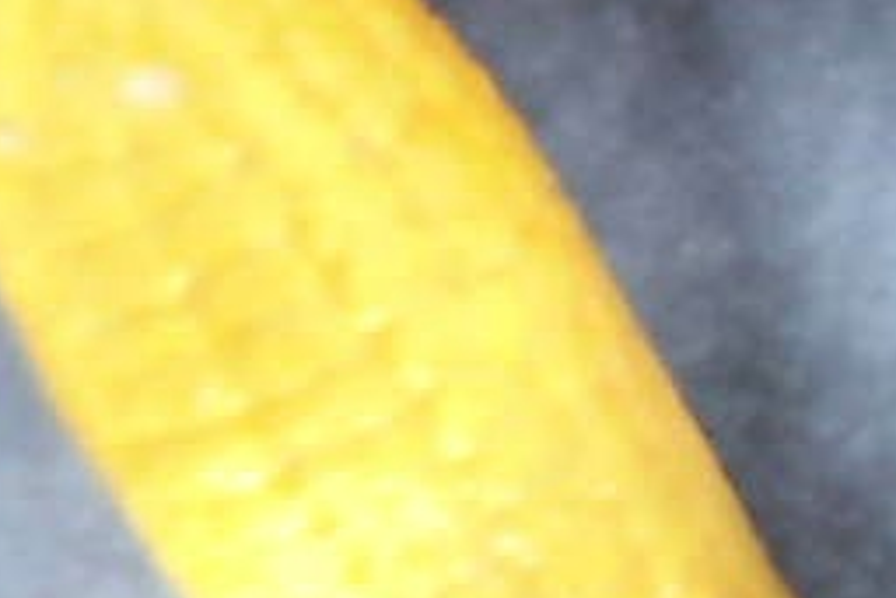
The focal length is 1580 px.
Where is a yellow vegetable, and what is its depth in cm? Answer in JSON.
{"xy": [334, 333], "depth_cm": 10.3}
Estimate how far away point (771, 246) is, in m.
0.143
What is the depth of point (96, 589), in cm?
14.6
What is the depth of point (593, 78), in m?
0.136
